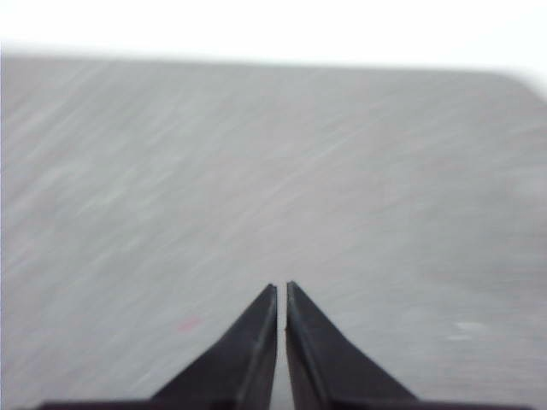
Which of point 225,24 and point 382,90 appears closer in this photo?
point 382,90

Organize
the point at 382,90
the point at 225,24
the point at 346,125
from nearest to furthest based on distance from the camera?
the point at 346,125 → the point at 382,90 → the point at 225,24

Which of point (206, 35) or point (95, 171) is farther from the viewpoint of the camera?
point (206, 35)

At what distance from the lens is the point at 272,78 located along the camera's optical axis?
2.008 feet

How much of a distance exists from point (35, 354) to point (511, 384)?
293 millimetres

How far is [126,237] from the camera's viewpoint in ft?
1.06

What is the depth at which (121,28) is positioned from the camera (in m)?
0.66

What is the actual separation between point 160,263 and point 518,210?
0.33 meters

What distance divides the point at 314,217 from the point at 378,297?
0.10 meters

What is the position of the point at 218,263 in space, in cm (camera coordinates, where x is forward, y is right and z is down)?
(30.5, -4.9, 4.7)

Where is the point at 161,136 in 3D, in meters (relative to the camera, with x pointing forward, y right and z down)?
(0.457, -0.140, -0.080)

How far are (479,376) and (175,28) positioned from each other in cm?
65.1

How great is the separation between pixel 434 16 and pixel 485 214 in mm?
411

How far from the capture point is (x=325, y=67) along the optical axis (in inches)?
25.97

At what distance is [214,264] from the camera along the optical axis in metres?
0.30

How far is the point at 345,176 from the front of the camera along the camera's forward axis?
0.41 metres

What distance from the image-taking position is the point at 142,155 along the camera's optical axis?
16.64 inches

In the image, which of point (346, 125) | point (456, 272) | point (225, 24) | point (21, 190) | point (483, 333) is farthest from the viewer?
point (225, 24)

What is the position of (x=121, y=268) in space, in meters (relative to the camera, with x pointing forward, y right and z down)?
(0.296, -0.121, 0.049)

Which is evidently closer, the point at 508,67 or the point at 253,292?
the point at 253,292

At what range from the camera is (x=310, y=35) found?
0.65 meters

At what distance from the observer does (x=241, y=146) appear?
446mm

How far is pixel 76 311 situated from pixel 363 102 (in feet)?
1.47
